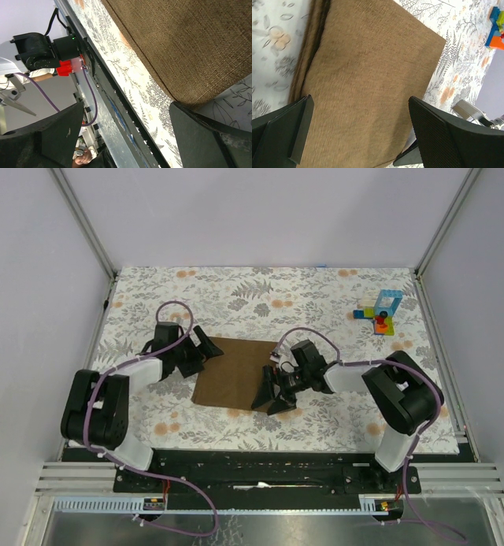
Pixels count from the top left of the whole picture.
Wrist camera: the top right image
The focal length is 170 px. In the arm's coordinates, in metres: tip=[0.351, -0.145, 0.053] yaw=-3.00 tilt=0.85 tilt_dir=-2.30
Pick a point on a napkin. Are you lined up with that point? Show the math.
Napkin: at (367, 67)
Going straight down, the gripper lands at: (336, 84)
Offset right in the picture ≈ 0.044 m
Offset up in the picture ≈ 0.010 m
Picture right, in the arm's axes = (cos(yaw), sin(yaw)) = (cos(-3.00), sin(-3.00)) = (-0.990, -0.141)
Picture up, in the arm's axes = (-sin(yaw), cos(yaw)) = (0.141, -0.990)
Move = offset right × picture right + offset up × picture up = 0.044 × (-0.990, -0.141) + 0.010 × (0.141, -0.990) = (-0.042, -0.016) m
New position = tip + move = (0.351, -0.145) + (-0.042, -0.016) = (0.309, -0.161) m
Length of the move = √((-0.042)² + (-0.016)²) = 0.045 m
Lined up (within 0.02 m)? 0.045 ≥ 0.02, so no
